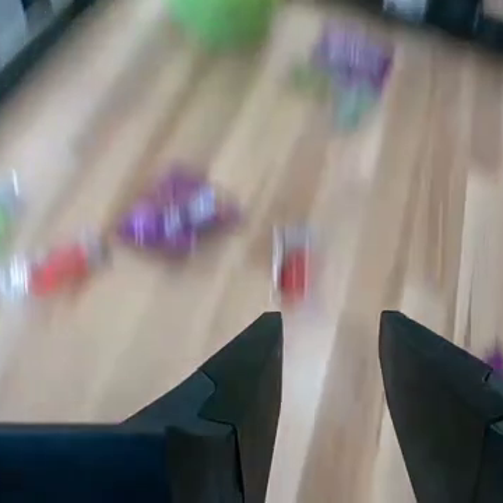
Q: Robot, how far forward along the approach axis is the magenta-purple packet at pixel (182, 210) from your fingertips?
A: around 9.9 inches
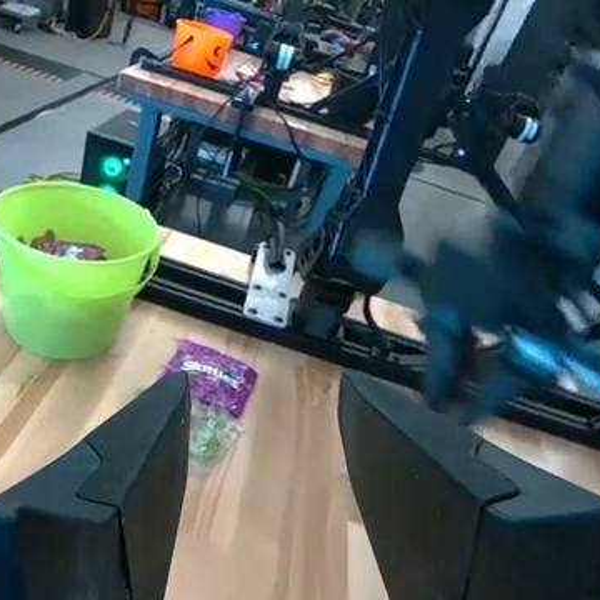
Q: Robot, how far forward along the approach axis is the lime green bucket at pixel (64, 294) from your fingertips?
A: around 12.1 inches
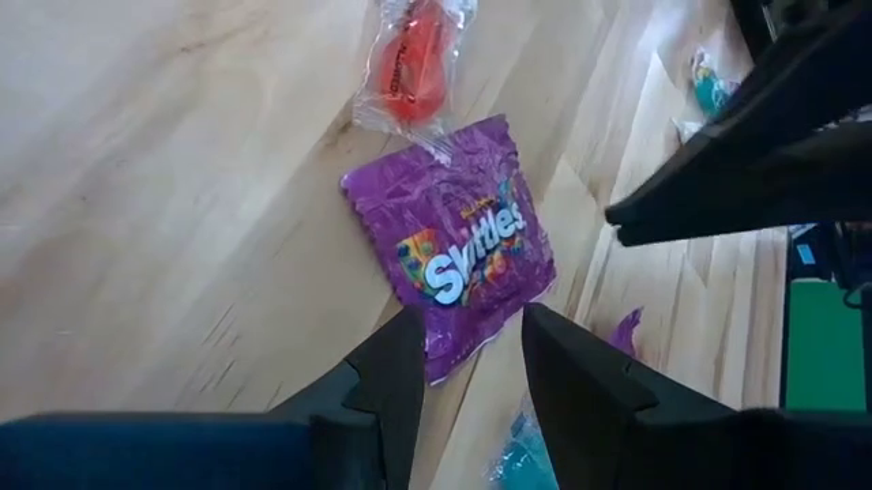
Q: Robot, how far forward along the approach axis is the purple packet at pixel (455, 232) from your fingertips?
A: around 1.7 inches
